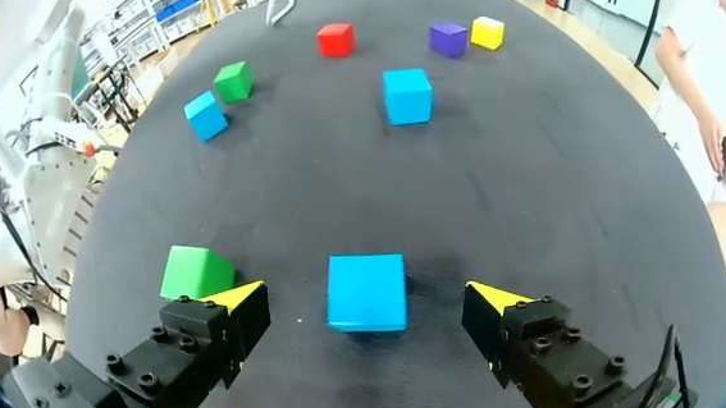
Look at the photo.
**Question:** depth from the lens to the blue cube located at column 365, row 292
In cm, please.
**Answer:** 10.1

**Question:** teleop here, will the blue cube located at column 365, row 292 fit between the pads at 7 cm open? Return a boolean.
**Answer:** True

